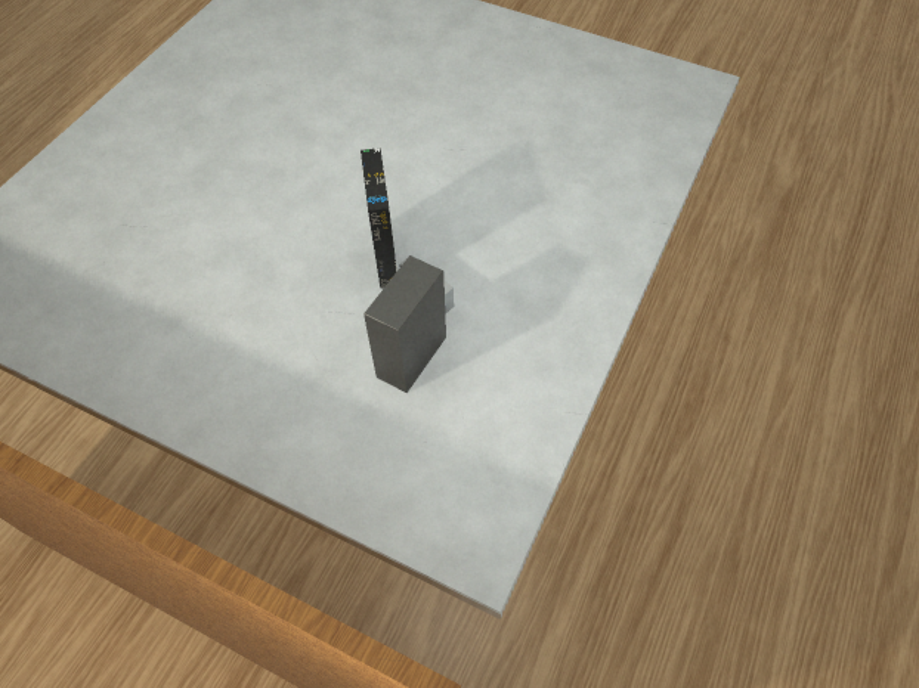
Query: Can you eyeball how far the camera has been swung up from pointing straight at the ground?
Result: 32°
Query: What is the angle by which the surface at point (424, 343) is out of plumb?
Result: 0°
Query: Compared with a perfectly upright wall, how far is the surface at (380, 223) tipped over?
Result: 0°
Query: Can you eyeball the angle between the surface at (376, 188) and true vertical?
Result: 90°
